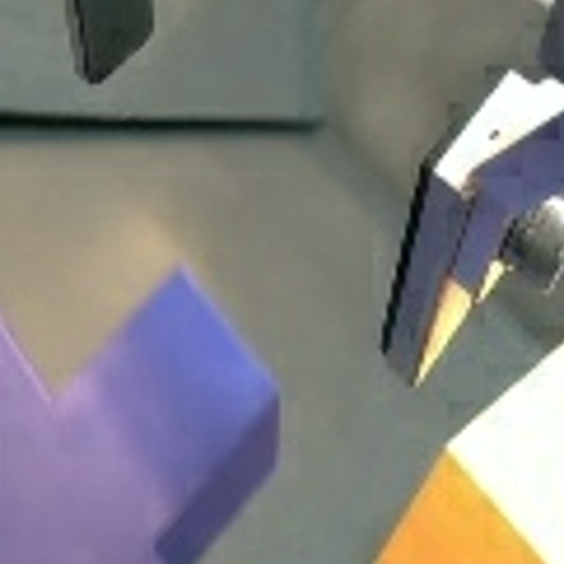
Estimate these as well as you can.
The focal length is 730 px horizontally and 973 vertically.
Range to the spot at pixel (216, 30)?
About 48.7 centimeters.
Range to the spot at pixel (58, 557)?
About 12.6 centimeters.
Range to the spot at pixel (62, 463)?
About 13.3 centimeters.
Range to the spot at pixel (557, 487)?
About 27.4 centimeters.
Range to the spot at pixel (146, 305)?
About 14.7 centimeters.
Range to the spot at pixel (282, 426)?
About 31.0 centimeters.
